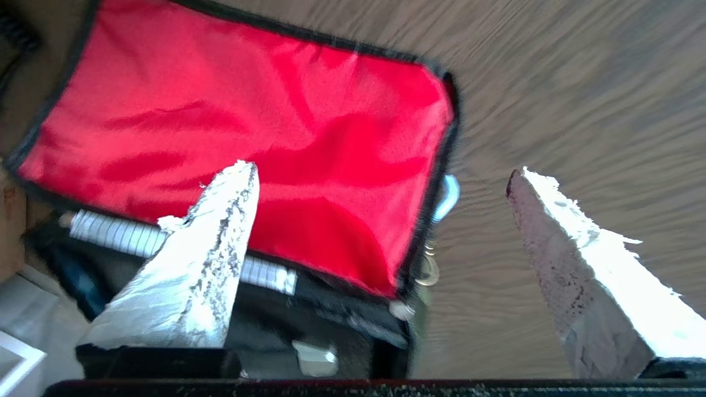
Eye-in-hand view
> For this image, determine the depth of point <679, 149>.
~10.4 inches
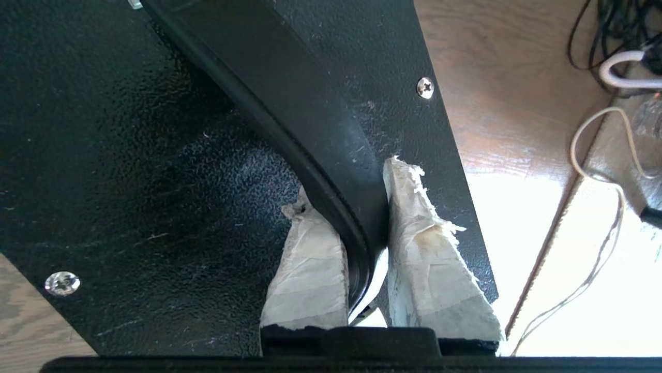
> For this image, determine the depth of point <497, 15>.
~17.8 inches
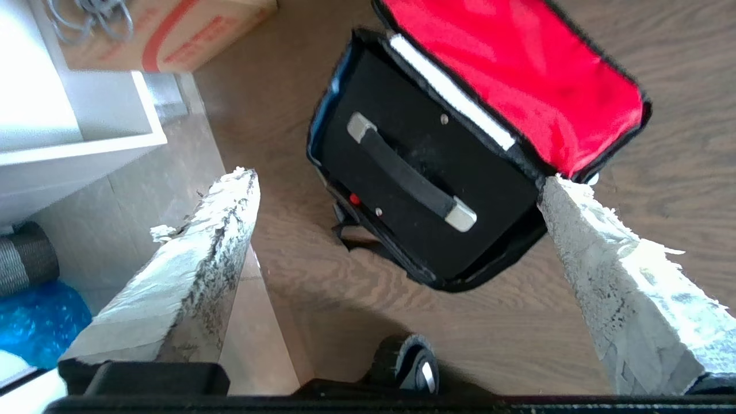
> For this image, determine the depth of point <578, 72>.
~16.7 inches
